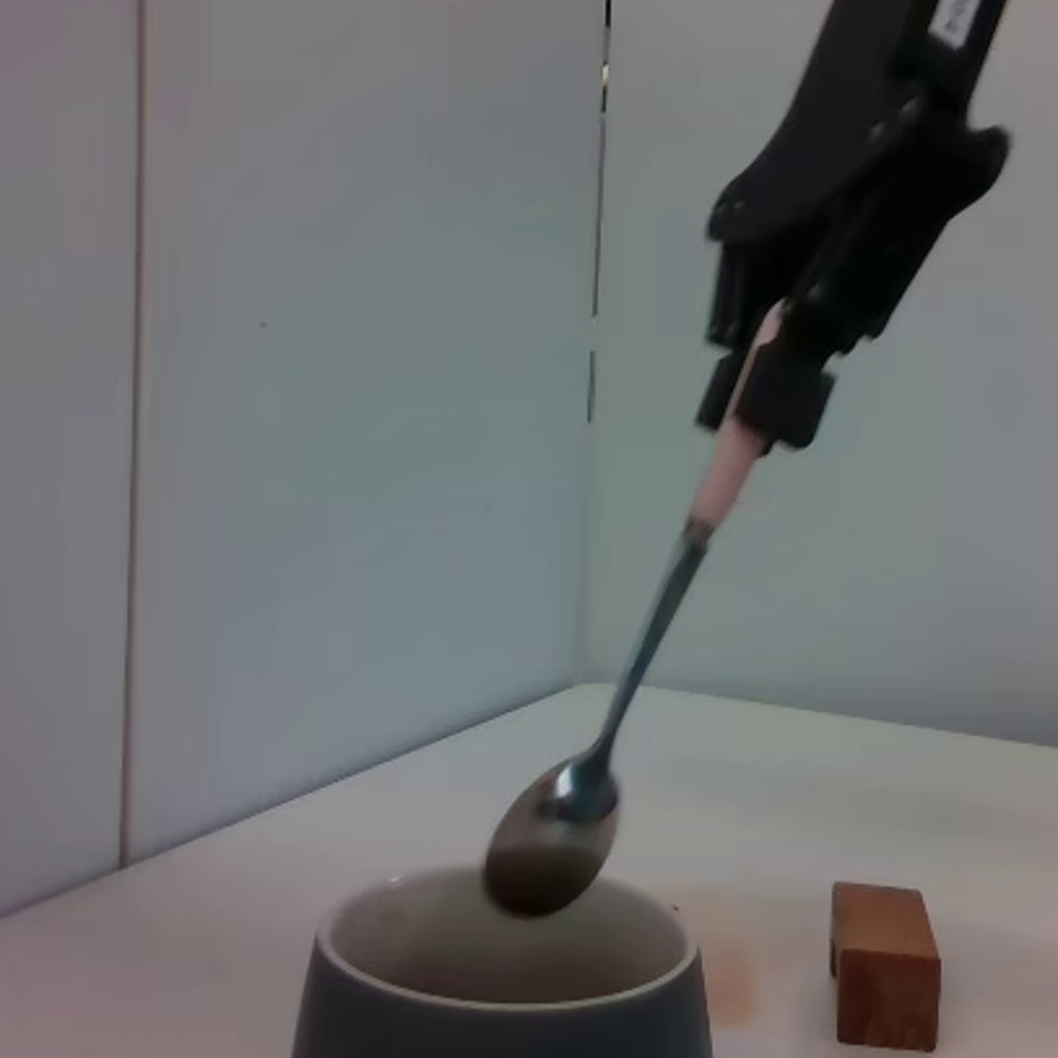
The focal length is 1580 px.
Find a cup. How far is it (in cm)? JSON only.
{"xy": [612, 1017], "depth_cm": 29.2}
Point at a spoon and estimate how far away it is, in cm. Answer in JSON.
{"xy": [544, 882], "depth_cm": 35.4}
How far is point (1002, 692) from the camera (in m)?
0.886
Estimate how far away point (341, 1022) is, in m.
0.299
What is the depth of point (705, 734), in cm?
85.6
